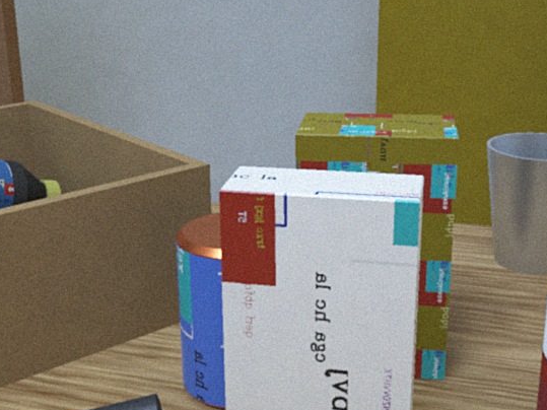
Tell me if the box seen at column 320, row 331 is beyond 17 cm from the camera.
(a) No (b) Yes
b
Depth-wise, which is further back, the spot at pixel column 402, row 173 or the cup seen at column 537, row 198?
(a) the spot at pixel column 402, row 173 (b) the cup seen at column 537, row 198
b
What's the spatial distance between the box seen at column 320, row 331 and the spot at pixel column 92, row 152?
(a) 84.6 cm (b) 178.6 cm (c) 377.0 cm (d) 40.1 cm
d
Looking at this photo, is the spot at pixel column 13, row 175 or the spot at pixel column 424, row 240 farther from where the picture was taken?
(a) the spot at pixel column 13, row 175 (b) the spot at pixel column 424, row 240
a
